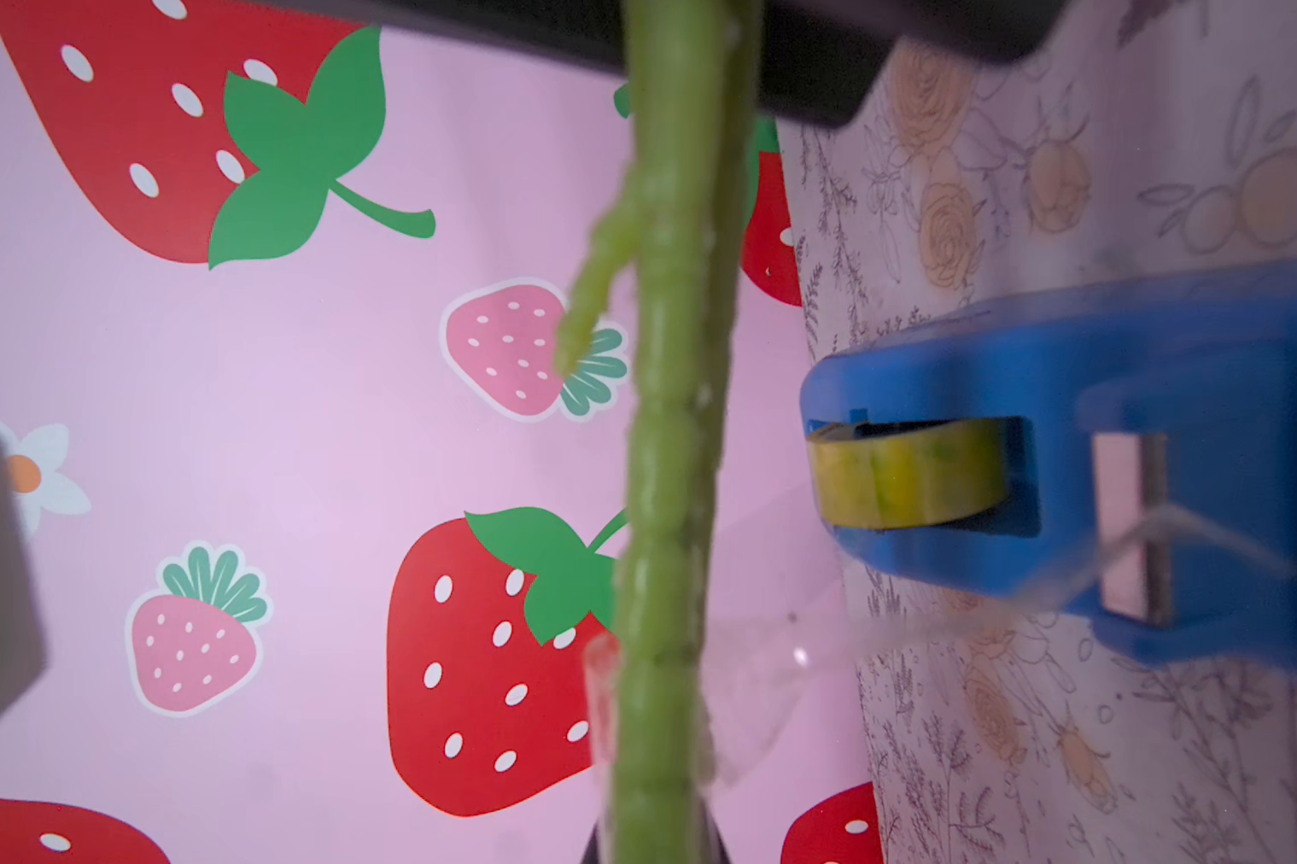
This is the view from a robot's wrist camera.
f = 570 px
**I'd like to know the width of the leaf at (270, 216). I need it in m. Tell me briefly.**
0.052 m or so.

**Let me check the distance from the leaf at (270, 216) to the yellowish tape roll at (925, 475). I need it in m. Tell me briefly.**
That's roughly 0.316 m.

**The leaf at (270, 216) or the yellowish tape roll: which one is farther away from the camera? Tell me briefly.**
The leaf is the more distant one.

